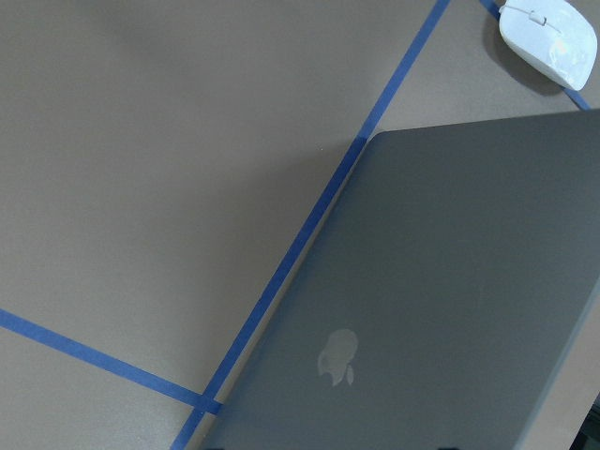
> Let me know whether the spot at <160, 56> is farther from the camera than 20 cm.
Yes
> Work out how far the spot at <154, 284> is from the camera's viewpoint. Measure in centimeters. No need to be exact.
30 cm
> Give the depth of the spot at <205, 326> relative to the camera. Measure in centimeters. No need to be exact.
32 cm
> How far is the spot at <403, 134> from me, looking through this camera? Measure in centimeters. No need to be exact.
31 cm
